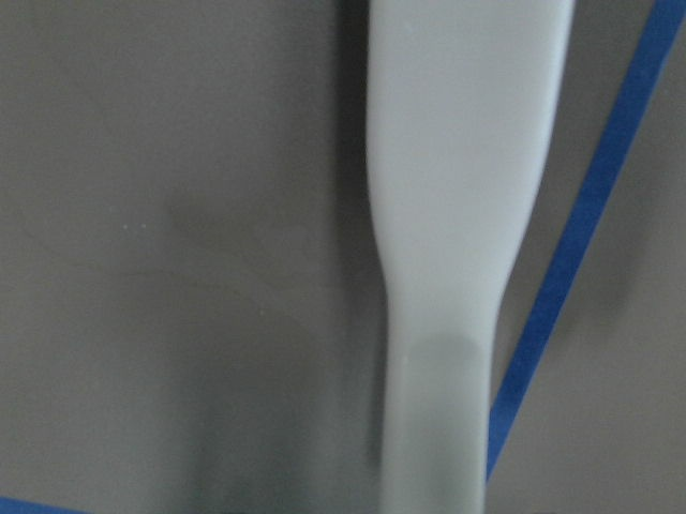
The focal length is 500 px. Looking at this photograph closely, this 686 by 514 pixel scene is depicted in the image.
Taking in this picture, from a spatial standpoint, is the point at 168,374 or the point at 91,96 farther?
the point at 168,374

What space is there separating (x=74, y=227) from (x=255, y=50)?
8.2 cm

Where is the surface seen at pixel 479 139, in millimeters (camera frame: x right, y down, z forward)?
(27, -23, 98)

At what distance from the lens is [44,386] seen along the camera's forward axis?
179 millimetres

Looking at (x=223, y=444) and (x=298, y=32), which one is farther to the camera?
(x=223, y=444)

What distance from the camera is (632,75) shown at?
14.7cm

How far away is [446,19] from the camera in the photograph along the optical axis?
0.300 feet

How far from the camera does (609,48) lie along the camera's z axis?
0.14m

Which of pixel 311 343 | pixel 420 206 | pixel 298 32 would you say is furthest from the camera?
pixel 311 343

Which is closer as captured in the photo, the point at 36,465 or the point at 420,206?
the point at 420,206

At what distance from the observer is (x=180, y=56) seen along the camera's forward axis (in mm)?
145

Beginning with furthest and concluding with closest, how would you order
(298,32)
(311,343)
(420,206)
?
(311,343) > (298,32) > (420,206)

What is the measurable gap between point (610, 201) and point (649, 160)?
0.055ft

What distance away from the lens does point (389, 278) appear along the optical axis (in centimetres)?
11.2

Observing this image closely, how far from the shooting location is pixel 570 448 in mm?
189

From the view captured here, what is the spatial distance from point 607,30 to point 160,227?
0.486 ft

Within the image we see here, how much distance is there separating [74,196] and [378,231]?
0.11m

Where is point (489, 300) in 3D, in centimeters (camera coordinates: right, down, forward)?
(3.2, 1.0, 11.0)

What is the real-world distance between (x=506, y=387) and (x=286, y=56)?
135 mm

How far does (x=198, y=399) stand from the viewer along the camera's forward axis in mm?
181

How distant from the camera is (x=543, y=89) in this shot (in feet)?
0.31

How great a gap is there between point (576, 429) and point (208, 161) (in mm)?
164

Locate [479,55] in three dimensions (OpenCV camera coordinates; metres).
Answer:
(0.025, -0.038, 0.093)
